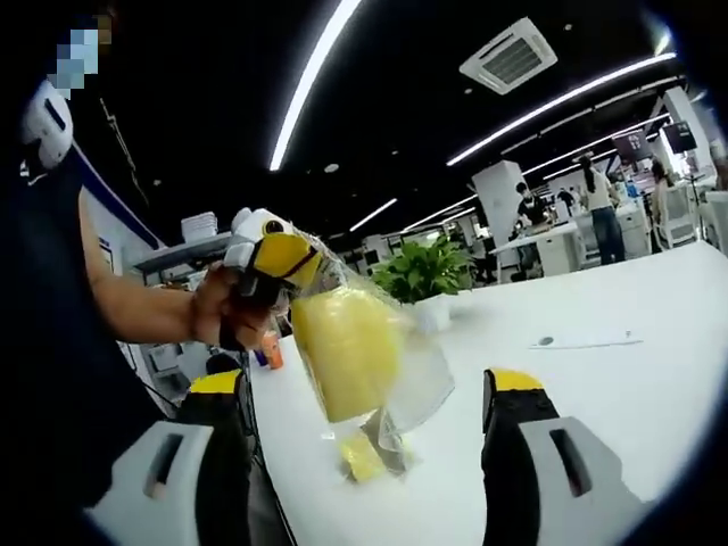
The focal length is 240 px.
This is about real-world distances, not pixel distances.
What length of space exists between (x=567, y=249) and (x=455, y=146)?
2.584 meters

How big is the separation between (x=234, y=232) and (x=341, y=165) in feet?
12.149

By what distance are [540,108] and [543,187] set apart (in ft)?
10.712

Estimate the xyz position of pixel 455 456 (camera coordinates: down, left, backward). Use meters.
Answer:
(0.261, -0.124, -0.238)

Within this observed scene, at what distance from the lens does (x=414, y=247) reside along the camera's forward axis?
785 mm

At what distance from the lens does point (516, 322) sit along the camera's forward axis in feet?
1.939

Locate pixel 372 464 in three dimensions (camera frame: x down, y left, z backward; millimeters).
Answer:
(269, -9, -246)

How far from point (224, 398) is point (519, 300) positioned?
926 mm

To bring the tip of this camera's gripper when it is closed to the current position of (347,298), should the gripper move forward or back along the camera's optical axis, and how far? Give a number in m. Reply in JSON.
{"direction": "back", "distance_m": 0.018}

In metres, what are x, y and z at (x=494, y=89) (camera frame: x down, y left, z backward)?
(-1.908, -1.367, -1.739)

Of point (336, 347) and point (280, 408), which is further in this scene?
point (280, 408)

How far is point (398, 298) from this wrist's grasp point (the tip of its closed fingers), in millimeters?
719

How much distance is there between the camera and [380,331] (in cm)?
10.2

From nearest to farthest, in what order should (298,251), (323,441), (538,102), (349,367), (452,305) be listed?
(349,367)
(298,251)
(323,441)
(452,305)
(538,102)

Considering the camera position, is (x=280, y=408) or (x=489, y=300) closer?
(x=280, y=408)

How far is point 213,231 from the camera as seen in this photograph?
2.159m

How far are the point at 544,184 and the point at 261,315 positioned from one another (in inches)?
272.76

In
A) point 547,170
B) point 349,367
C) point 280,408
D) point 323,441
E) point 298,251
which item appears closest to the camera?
point 349,367

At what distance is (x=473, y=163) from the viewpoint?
4.690 metres

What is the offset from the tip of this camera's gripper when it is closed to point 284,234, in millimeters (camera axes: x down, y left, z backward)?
(-77, 64, -22)

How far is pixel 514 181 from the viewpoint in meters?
4.496

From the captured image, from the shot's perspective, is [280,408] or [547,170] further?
[547,170]

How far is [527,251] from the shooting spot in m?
3.360

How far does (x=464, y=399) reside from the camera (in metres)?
0.369

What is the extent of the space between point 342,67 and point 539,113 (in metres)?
2.998

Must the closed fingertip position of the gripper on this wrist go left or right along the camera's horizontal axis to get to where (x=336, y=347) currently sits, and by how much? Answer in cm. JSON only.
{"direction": "left", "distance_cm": 2.4}

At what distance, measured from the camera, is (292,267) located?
150 millimetres
